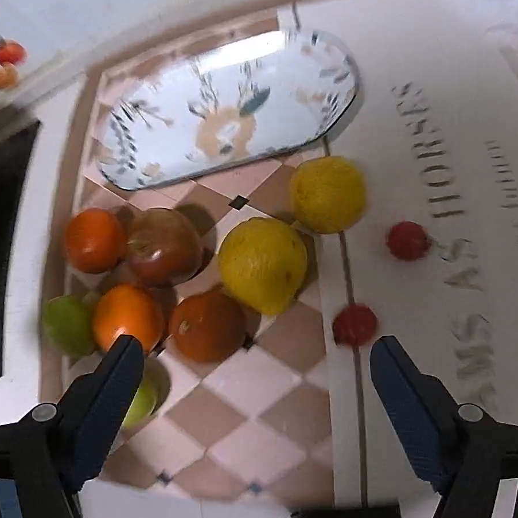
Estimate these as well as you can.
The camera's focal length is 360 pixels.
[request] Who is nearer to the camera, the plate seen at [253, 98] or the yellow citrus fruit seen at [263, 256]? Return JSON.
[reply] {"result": "yellow citrus fruit"}
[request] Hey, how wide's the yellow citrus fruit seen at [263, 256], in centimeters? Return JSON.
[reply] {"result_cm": 6.1}
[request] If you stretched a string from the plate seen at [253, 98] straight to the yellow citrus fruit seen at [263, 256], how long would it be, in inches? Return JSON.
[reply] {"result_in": 7.0}
